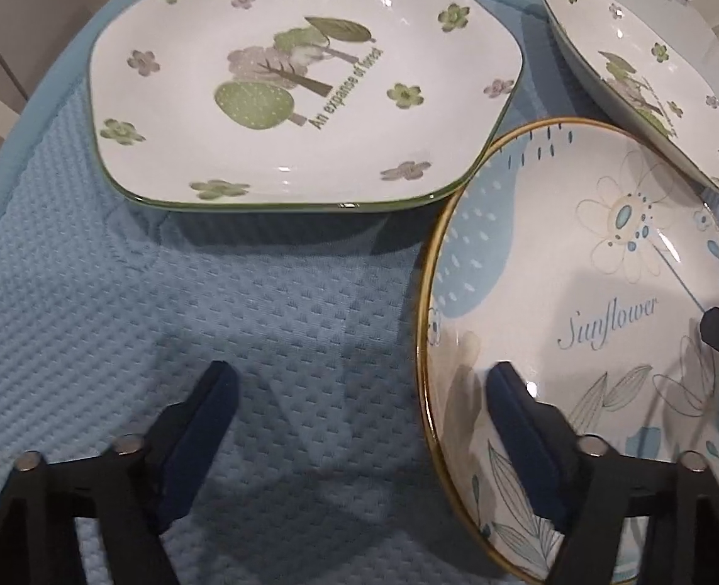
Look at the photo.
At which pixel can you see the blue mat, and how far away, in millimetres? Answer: (263,322), 122 millimetres
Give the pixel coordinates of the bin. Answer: Can't see any bin.
